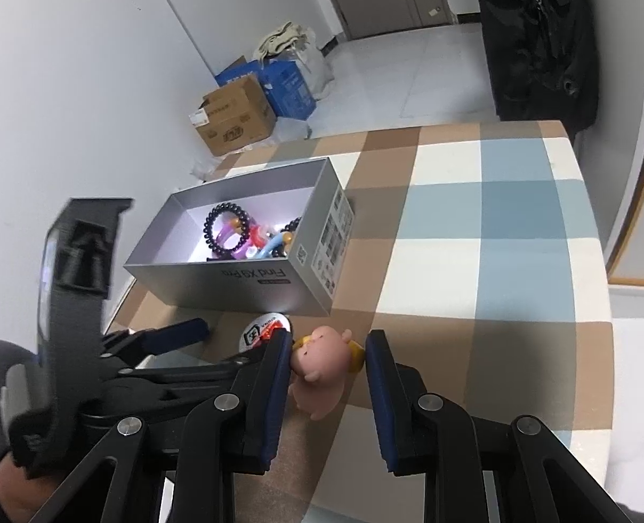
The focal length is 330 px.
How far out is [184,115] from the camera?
113.6 cm

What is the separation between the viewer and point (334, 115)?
134.5 cm

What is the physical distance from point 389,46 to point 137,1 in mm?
1526

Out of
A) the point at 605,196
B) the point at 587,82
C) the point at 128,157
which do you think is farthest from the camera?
the point at 128,157

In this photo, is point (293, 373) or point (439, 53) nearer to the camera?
point (293, 373)

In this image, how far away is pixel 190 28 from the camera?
1.06m

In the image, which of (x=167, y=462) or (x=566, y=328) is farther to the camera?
(x=566, y=328)

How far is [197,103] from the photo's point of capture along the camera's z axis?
118.2cm

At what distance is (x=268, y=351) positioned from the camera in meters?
0.10

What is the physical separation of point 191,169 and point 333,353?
4.208 ft

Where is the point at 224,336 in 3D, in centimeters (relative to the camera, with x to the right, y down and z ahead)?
(-7.6, 5.8, 24.4)

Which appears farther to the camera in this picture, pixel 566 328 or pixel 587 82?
pixel 587 82

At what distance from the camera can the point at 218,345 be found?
241mm

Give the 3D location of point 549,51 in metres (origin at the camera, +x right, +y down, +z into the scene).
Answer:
(0.284, -0.262, 0.274)

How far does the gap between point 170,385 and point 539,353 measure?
7.33 inches

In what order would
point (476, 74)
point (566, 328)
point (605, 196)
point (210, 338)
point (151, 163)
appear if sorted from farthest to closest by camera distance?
point (476, 74), point (151, 163), point (605, 196), point (210, 338), point (566, 328)

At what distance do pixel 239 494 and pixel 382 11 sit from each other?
262.7cm

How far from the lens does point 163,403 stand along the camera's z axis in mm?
113

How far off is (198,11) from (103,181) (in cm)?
88.2

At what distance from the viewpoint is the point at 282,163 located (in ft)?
1.25

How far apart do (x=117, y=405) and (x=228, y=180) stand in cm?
21.3

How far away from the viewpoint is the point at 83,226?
4.06 inches

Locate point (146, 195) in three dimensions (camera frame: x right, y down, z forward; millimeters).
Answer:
(-631, -234, 1048)
